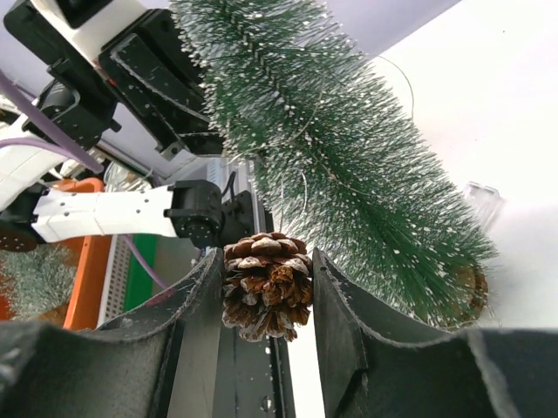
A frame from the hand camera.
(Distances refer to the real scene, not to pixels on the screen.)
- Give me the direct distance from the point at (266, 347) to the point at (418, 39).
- About 542mm.
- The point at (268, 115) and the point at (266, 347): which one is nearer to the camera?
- The point at (268, 115).
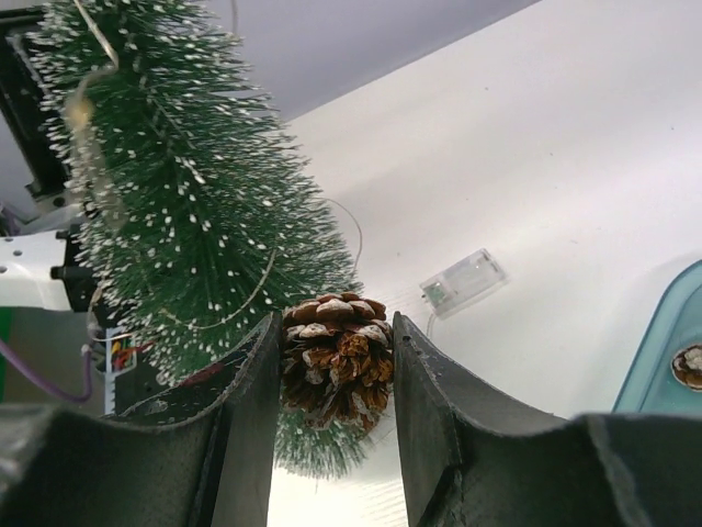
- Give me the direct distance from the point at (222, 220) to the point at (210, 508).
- About 108mm.
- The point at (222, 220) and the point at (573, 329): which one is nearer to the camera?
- The point at (222, 220).
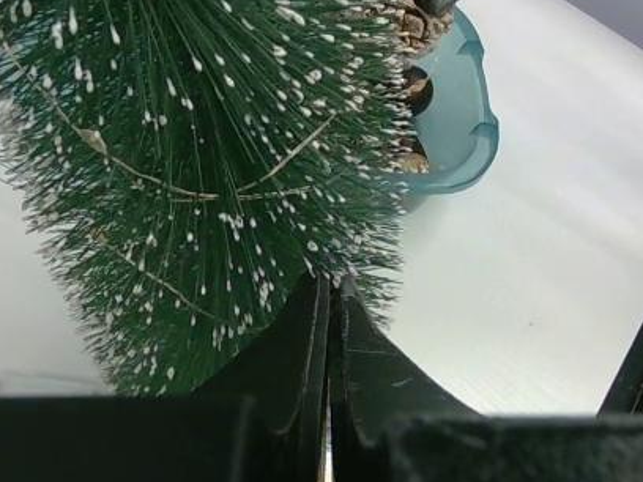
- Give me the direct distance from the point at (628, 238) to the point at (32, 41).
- About 555mm.
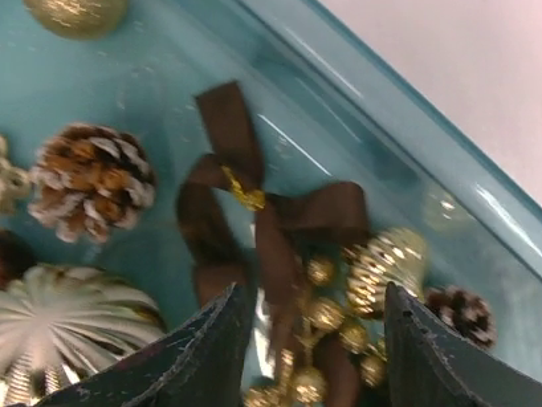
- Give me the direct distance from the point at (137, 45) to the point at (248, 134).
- About 64mm.
